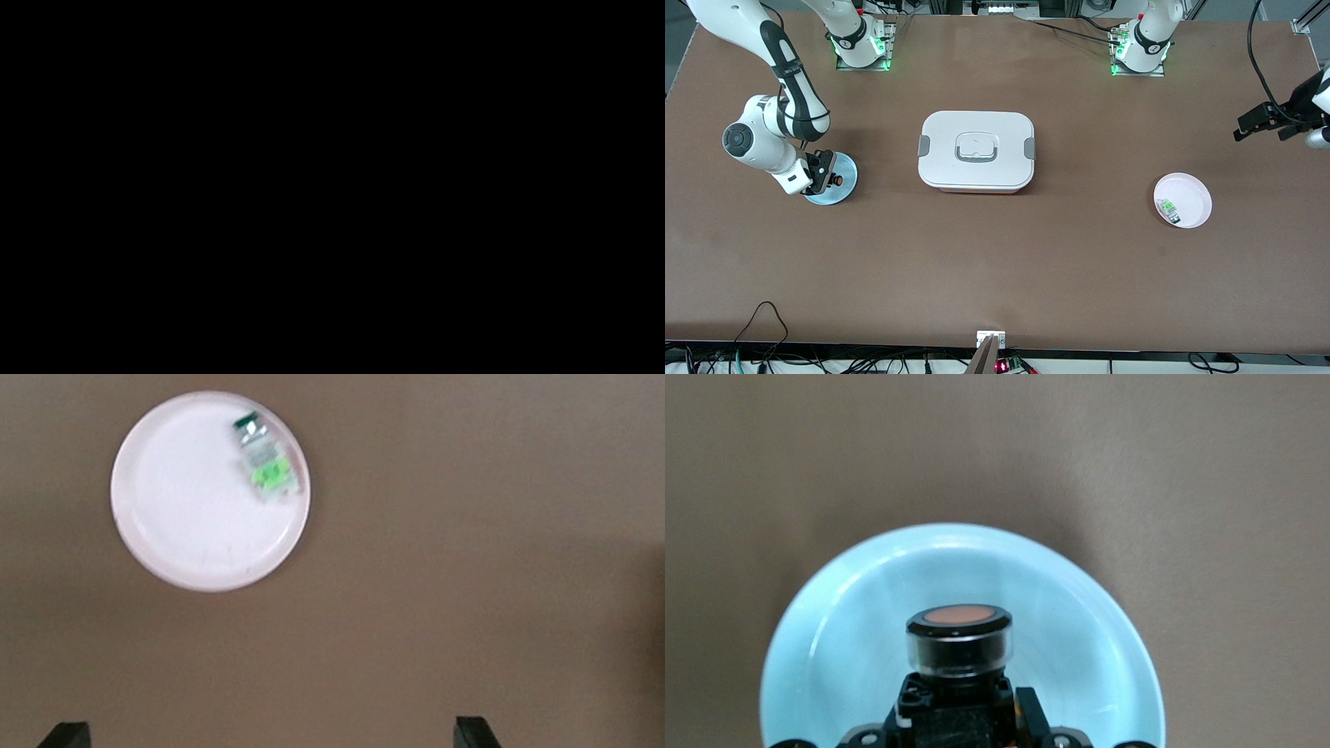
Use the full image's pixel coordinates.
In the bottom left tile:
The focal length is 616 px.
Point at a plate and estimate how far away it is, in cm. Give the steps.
Location: (176, 516)
Endpoints: (209, 392), (209, 591)
Apparent size = 591 - 392 = 199 px
Physical size ≈ 18.8 cm
Distance = focal length * physical size / apparent size = 616 * 18.8 / 199 = 58.2 cm
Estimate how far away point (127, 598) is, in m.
0.60
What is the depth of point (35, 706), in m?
0.61
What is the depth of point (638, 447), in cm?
59.9
